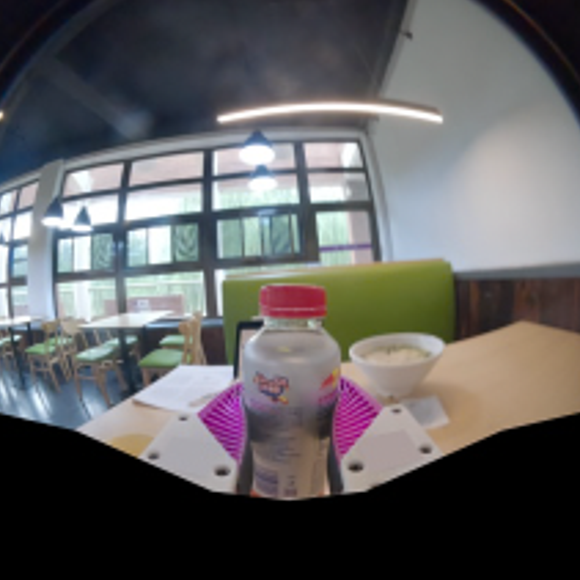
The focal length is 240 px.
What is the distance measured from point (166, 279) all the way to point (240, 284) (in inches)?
84.07

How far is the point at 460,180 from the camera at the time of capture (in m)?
1.192

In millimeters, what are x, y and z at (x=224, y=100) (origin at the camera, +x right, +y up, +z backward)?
(-816, 2319, -2163)

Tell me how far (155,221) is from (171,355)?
2.101m

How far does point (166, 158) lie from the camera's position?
2811 mm

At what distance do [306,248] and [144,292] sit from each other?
2.267m

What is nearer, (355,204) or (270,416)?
(270,416)

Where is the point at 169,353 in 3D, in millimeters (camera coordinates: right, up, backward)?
(-968, -514, -1708)

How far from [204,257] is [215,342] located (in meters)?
1.087

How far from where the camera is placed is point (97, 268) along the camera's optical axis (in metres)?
2.671

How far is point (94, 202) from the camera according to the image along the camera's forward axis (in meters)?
2.619

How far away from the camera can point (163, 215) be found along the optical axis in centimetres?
283.6

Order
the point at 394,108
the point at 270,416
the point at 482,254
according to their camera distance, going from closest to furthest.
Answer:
the point at 270,416, the point at 394,108, the point at 482,254

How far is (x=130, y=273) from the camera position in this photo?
2822mm

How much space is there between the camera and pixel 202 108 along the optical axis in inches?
87.98

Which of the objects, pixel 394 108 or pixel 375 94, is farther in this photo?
pixel 375 94

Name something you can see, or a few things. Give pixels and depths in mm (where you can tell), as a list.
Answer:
- clear plastic water bottle [290, 388]
- red cap [295, 303]: 107 mm
- long strip light [331, 108]: 878 mm
- white bowl [397, 364]
- counter [518, 383]

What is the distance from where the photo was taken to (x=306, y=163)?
2.944 metres
